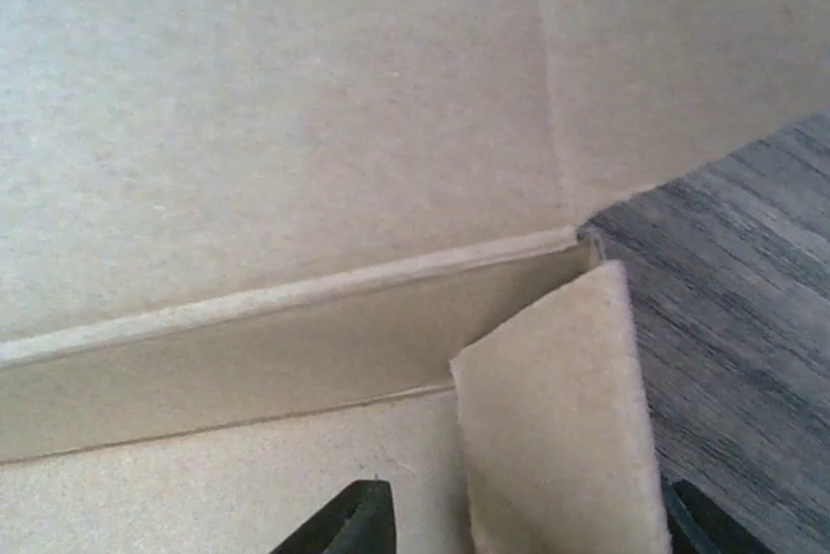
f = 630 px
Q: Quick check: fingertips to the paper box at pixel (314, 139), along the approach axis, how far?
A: 0.056 meters.
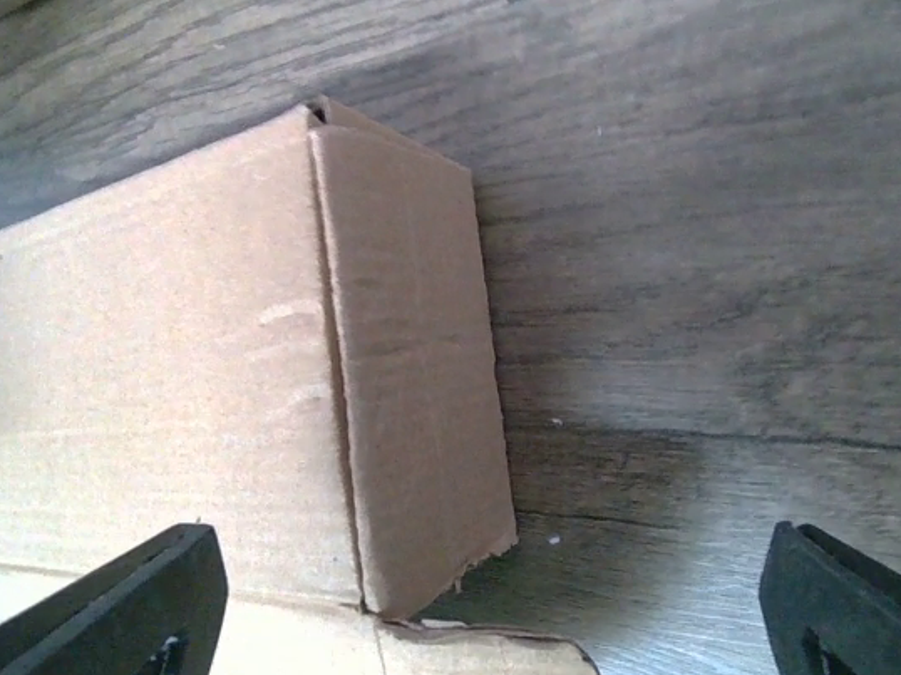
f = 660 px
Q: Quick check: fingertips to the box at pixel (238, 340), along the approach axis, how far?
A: 0.042 meters.
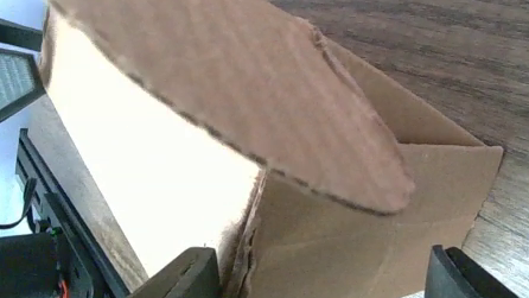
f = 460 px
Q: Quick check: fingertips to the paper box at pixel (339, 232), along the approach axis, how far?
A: 0.011 meters.
